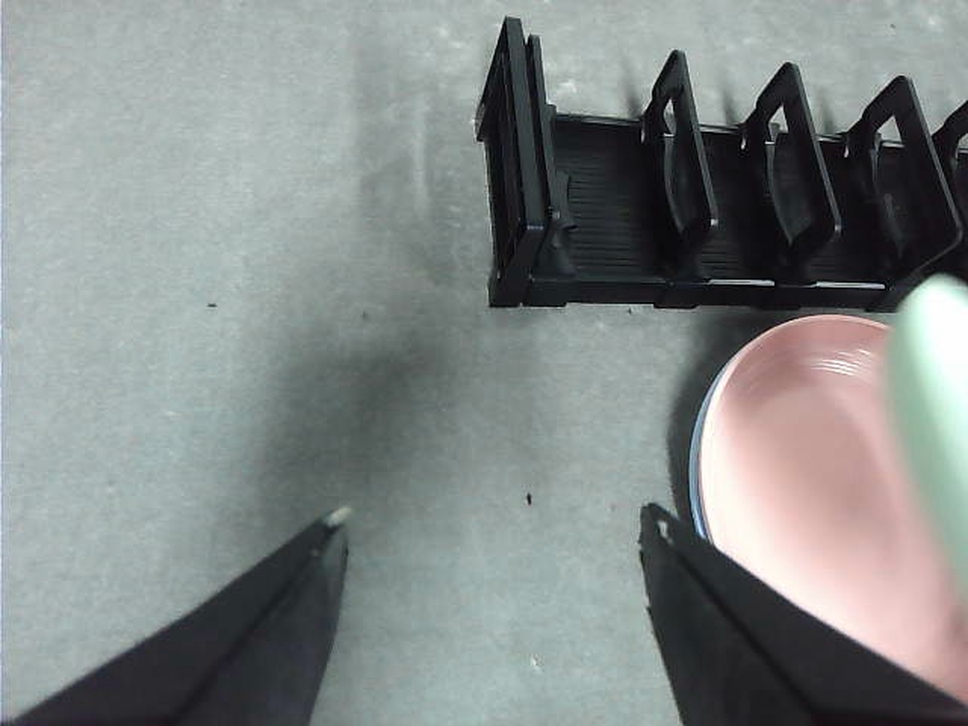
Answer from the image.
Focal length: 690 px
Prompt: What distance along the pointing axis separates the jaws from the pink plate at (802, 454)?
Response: 22.3 cm

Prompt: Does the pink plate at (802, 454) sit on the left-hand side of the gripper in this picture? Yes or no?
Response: no

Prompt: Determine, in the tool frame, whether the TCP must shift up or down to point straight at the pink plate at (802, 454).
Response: down

